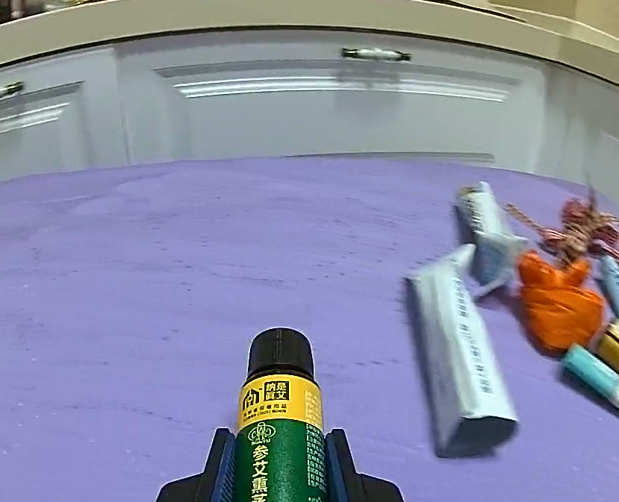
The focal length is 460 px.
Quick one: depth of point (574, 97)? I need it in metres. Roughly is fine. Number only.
0.78
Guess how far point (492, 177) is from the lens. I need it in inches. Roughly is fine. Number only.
17
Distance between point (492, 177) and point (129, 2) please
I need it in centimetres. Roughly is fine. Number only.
52
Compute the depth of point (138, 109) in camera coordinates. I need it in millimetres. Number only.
644
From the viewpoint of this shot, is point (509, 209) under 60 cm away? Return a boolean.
True
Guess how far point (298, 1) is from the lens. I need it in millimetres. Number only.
619
